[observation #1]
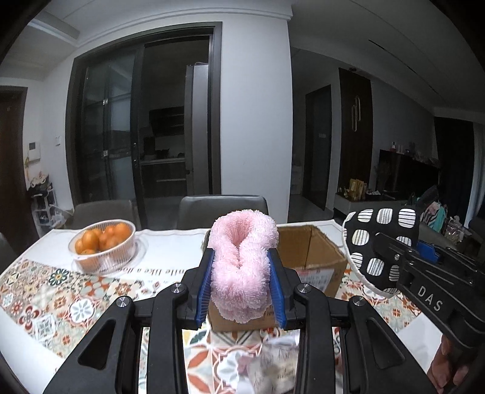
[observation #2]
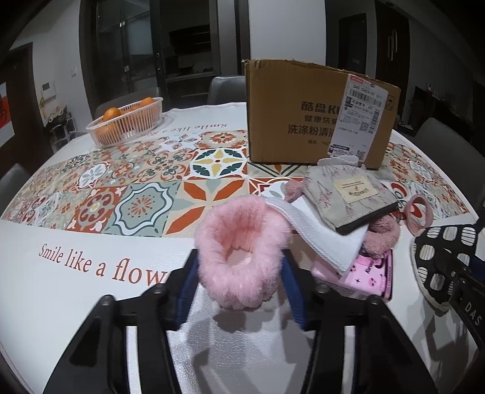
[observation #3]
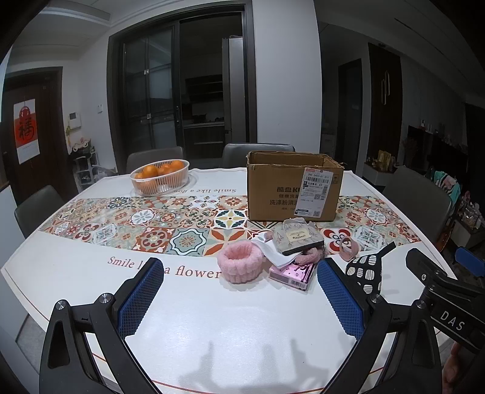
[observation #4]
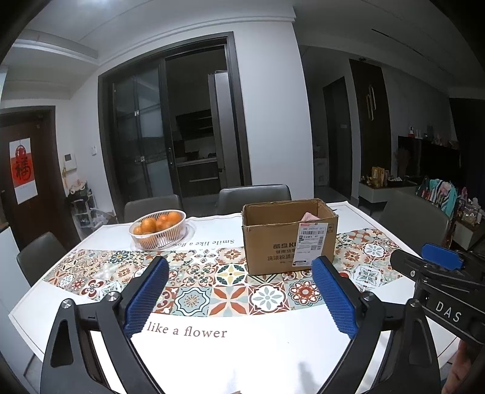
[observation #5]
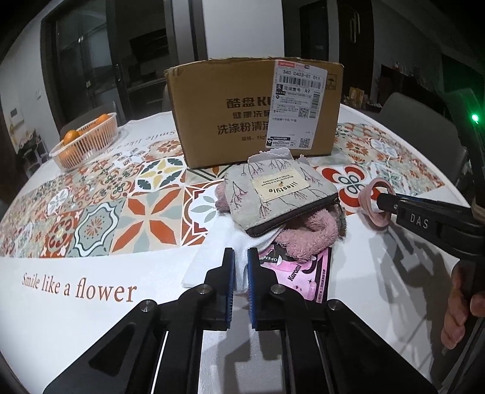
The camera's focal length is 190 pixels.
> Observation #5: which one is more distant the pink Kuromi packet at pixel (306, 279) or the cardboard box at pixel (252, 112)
cardboard box
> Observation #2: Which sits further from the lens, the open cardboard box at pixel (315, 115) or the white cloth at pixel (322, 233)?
open cardboard box
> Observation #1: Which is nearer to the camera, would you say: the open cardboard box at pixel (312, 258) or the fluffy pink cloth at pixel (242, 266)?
fluffy pink cloth
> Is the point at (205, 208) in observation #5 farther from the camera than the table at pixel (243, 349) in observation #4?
No.
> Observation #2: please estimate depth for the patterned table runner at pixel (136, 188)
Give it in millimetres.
248
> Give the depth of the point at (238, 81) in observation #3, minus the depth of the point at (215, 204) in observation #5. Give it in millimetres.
1256
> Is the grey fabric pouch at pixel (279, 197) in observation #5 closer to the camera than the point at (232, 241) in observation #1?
No.
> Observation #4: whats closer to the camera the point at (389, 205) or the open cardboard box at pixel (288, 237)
open cardboard box at pixel (288, 237)
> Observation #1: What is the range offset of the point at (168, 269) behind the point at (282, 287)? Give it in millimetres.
397
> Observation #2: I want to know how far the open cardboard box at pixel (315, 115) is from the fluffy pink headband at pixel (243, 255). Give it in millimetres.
197
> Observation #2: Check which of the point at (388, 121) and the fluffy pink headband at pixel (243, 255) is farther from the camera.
point at (388, 121)
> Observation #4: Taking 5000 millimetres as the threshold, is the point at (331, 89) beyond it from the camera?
No.
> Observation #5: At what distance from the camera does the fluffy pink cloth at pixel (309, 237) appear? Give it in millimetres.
129
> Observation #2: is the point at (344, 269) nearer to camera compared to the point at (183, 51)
Yes.
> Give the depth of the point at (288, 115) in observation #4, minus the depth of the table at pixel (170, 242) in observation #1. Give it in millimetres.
871
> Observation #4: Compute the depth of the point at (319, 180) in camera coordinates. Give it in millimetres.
3624
